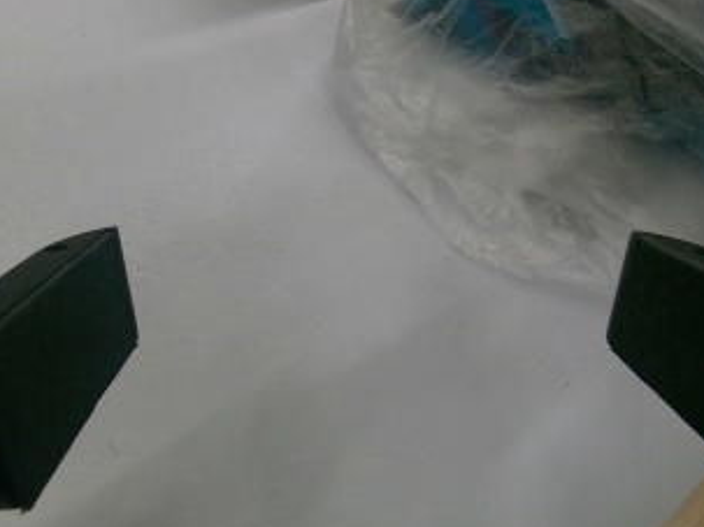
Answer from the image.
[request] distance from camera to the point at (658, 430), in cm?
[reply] 15.0
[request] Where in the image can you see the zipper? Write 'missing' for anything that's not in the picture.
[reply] missing
